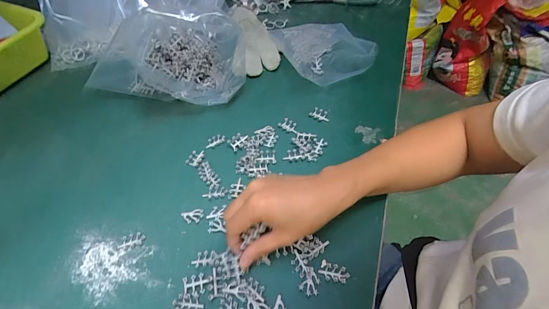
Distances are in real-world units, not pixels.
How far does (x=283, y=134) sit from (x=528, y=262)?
29.0 cm

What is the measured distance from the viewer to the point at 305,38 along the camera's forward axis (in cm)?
55.5

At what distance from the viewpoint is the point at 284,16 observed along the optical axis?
627mm

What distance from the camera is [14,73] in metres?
0.495

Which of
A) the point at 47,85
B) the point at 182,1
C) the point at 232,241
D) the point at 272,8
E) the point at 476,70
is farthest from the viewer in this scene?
the point at 476,70

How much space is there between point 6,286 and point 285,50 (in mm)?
494

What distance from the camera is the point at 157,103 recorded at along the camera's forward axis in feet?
1.512

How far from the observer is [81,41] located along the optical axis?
533 millimetres

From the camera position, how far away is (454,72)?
1.537 metres

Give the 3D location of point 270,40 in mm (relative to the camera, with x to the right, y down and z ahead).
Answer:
(-8, -208, 546)

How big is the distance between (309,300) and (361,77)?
13.14 inches

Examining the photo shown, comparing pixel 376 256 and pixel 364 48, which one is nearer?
pixel 376 256

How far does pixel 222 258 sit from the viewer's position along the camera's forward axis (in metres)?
0.310

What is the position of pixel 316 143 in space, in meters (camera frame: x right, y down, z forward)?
(0.057, -0.014, 0.403)

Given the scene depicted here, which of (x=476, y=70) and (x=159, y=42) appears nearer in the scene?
(x=159, y=42)

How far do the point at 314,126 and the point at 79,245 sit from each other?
1.047 ft

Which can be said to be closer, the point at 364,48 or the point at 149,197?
the point at 149,197

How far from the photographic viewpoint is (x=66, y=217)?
34.8cm

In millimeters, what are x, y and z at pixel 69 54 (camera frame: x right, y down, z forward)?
(-364, -178, 528)

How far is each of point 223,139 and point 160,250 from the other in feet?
0.533

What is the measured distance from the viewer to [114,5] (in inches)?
21.32

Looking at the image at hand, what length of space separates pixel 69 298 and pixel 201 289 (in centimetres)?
13.0

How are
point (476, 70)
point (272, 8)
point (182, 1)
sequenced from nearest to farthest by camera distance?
point (182, 1) < point (272, 8) < point (476, 70)
